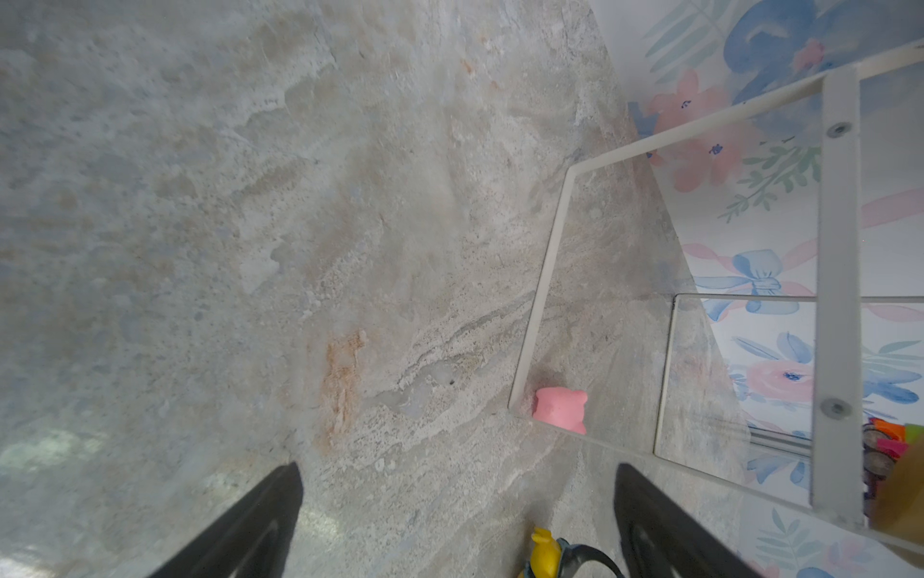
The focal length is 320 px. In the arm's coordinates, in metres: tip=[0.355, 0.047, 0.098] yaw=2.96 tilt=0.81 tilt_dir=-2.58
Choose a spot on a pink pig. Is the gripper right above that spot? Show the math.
Pink pig: pixel (559, 404)
Spot straight below the gripper: (344, 412)
Gap right in the image ≈ 0.152 m
Gap up in the image ≈ -0.017 m, ignoring height (the point only appears above the landing spot because of the viewpoint)
Image right, in the arm's axes = (cos(yaw), sin(yaw)) = (cos(2.96), sin(2.96)) = (-0.984, 0.181)
Image up, in the arm's axes = (-sin(yaw), cos(yaw)) = (-0.181, -0.984)
Move = gap right × image right + gap up × image up = 0.152 × (-0.984, 0.181) + (-0.017) × (-0.181, -0.984) = (-0.146, 0.044) m
Goal = tip + move = (0.355, 0.047) + (-0.146, 0.044) = (0.209, 0.091) m
Distance to move = √((-0.146)² + 0.044²) = 0.152 m
Lined up (within 0.02 m)? 0.152 ≥ 0.02, so no
